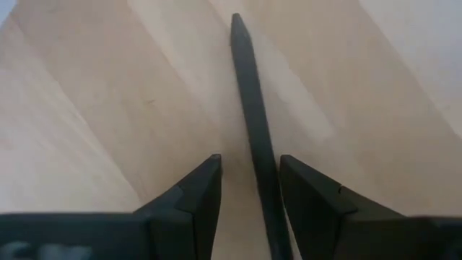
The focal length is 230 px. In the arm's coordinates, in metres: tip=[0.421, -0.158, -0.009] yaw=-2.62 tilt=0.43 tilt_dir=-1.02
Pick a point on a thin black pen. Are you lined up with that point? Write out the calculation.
Thin black pen: pixel (254, 130)
Going straight down, the gripper lands at: (253, 168)
Error right in the picture ≈ 0.001 m
Error up in the picture ≈ 0.017 m
Picture right, in the arm's axes = (cos(yaw), sin(yaw)) = (cos(-2.62), sin(-2.62)) = (-0.867, -0.498)
Picture up, in the arm's axes = (-sin(yaw), cos(yaw)) = (0.498, -0.867)
Move = error right × picture right + error up × picture up = 0.001 × (-0.867, -0.498) + 0.017 × (0.498, -0.867) = (0.008, -0.015) m
New position = tip + move = (0.421, -0.158) + (0.008, -0.015) = (0.429, -0.173) m
Distance to move = √(0.008² + (-0.015)²) = 0.017 m
Lined up (within 0.02 m)? 0.017 < 0.02, so yes
